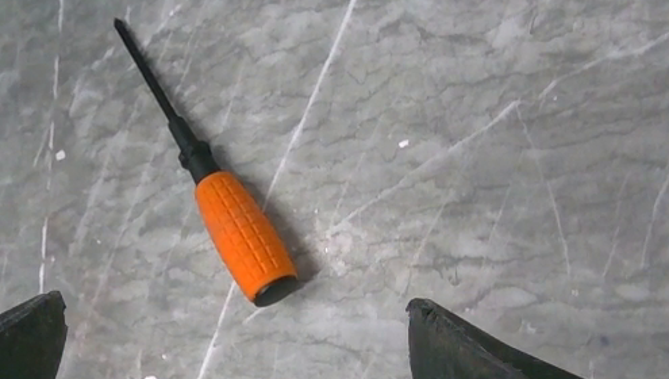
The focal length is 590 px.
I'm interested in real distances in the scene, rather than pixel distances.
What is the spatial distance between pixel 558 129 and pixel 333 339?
0.124 meters

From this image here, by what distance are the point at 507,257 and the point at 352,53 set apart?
111 mm

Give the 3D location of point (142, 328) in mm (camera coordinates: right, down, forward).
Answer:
(-101, 72, 293)

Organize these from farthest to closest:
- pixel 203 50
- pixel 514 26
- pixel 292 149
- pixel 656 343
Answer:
pixel 203 50
pixel 292 149
pixel 514 26
pixel 656 343

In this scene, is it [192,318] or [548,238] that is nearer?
[548,238]

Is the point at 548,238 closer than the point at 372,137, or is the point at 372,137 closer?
the point at 548,238

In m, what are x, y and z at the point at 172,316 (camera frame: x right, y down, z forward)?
(-0.083, 0.064, 0.287)

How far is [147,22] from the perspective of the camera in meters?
0.318

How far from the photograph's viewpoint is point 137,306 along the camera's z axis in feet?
0.971

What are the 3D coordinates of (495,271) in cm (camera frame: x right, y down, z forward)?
(6.2, 3.2, 23.7)

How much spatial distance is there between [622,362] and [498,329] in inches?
1.66

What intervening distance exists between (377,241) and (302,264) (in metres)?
0.037

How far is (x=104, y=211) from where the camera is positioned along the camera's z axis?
0.312m

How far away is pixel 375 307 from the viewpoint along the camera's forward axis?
25.2 cm

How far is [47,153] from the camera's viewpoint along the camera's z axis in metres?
0.334

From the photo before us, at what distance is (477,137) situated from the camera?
248 mm

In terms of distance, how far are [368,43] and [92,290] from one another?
0.194 metres

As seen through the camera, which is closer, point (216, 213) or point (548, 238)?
point (548, 238)

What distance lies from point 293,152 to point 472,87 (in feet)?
0.268

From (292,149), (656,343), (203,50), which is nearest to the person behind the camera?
(656,343)

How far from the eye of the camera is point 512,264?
0.236m

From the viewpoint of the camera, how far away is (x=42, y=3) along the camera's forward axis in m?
0.351

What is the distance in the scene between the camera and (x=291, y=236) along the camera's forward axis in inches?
10.64
